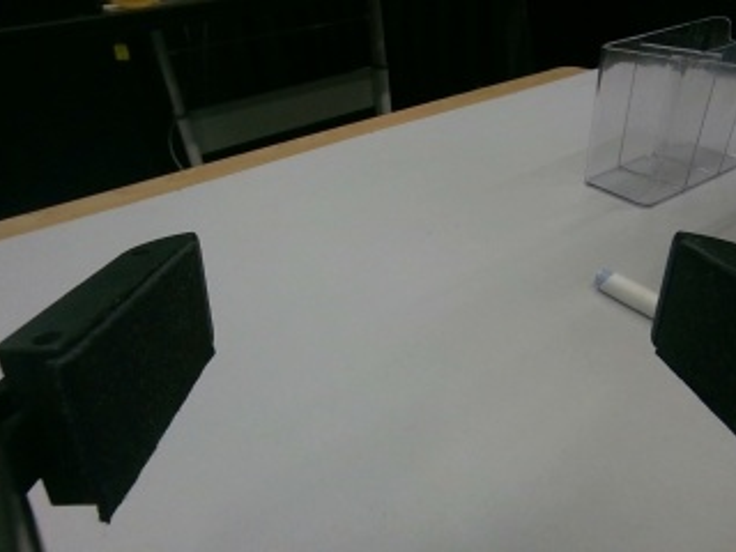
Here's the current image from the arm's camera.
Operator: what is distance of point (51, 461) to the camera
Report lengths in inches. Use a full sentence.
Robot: The scene depth at point (51, 461) is 2.5 inches.
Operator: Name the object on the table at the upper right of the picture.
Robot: A clear plastic container
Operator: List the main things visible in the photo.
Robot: Gripper fingers, white tabletop, clear container, white cylinder
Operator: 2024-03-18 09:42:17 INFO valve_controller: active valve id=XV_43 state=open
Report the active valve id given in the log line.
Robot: The active valve id is XV_43.
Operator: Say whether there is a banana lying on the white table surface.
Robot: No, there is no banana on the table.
